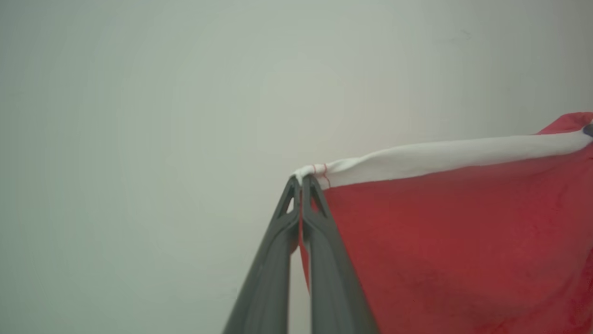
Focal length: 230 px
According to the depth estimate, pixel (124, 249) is twenty-seven centimetres from the camera.
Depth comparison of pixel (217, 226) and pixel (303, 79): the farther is pixel (303, 79).
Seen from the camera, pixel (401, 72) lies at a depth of forty-one centimetres.
